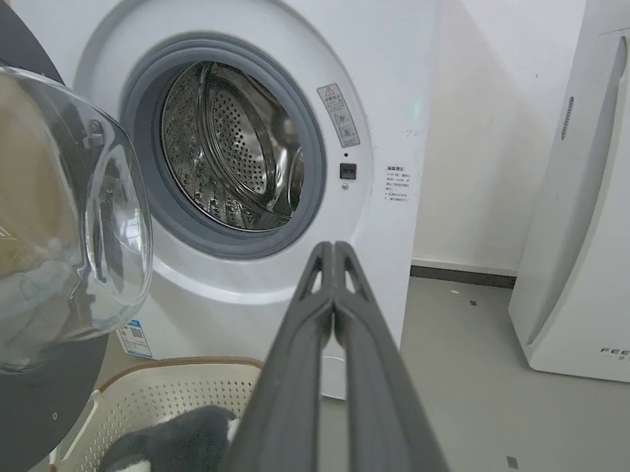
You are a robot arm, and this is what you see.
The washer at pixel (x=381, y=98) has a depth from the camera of 37.2 centimetres.
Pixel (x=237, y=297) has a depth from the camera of 58.6 centimetres.
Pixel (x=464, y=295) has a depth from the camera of 95.3 centimetres.
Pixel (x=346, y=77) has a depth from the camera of 38.4 centimetres.
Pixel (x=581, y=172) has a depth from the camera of 52.1 centimetres.
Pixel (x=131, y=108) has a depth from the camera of 49.0 centimetres.
